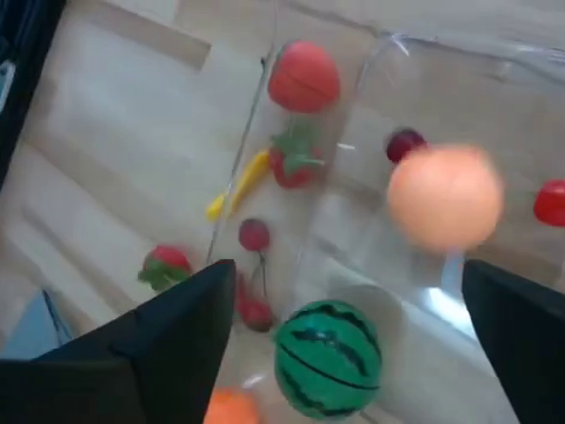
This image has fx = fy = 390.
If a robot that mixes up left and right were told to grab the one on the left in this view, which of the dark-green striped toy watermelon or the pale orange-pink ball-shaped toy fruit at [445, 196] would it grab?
The pale orange-pink ball-shaped toy fruit.

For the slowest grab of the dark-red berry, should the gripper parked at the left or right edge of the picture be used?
Left.

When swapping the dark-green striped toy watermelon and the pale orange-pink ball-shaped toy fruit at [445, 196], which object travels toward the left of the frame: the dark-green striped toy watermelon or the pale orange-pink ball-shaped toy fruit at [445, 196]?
The pale orange-pink ball-shaped toy fruit.

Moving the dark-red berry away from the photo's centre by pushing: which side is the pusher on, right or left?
Left.

